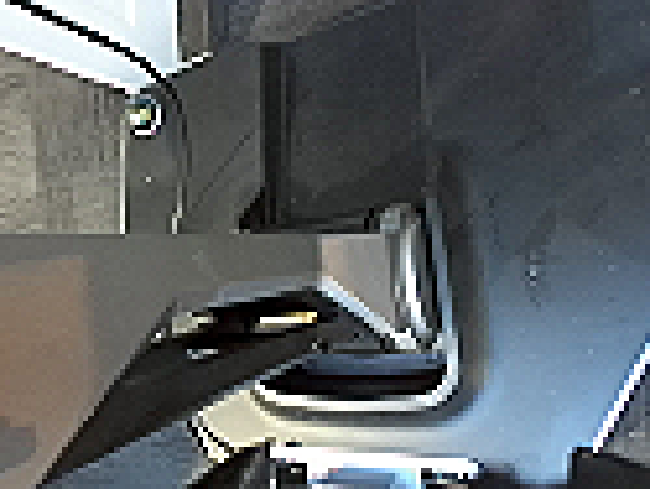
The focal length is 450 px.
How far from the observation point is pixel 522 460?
0.363 m

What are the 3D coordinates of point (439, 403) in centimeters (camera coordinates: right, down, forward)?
(10.0, 13.8, 39.0)

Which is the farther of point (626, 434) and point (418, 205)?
point (626, 434)

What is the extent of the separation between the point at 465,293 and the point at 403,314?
90 mm

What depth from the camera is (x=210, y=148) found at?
555mm

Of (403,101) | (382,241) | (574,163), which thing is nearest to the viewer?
(382,241)

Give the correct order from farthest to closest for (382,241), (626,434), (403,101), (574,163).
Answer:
(626,434)
(403,101)
(574,163)
(382,241)

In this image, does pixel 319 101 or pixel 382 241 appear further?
pixel 319 101

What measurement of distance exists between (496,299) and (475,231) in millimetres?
61

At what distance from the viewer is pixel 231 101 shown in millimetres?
549

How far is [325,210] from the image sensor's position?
0.497m

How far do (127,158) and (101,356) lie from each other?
541 mm

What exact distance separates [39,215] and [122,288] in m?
1.189

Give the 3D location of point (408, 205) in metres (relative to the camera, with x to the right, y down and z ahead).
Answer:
(0.070, -0.032, 0.377)

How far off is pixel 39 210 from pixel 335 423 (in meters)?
1.042

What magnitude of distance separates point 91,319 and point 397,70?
0.437 meters

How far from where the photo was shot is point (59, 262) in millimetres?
132

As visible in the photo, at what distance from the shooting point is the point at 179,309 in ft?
0.557

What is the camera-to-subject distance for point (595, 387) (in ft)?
1.129

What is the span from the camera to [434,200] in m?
0.378

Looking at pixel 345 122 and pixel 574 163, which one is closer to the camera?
pixel 574 163

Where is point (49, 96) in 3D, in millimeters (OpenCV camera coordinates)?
(-662, -357, 1114)

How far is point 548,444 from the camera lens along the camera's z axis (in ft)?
1.166
